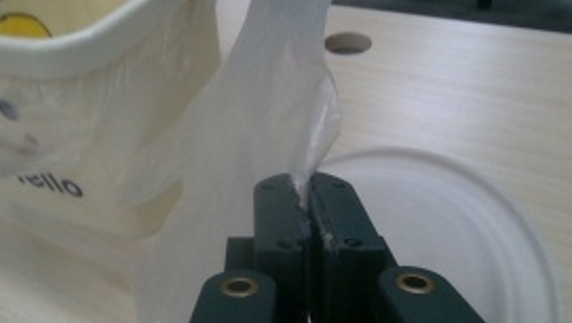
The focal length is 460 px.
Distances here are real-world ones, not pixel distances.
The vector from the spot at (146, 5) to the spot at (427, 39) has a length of 33.0 centimetres.
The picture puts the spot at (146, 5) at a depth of 23.2 centimetres.
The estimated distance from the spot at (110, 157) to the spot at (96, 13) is 17.6 centimetres.
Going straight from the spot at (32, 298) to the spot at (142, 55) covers 16.6 centimetres.
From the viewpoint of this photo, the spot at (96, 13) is 36.9 centimetres away.
